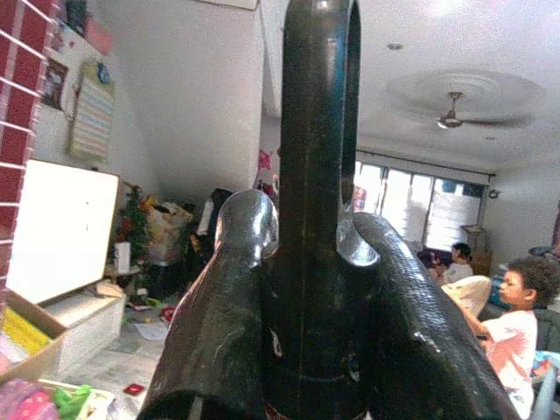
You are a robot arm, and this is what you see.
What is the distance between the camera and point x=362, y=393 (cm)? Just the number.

6.4

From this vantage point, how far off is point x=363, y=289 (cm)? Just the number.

6.2

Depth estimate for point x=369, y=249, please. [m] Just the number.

0.067

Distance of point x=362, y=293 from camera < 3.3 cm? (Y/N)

N

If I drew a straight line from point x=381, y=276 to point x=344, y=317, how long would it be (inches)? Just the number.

0.4

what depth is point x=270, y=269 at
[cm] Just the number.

6.4

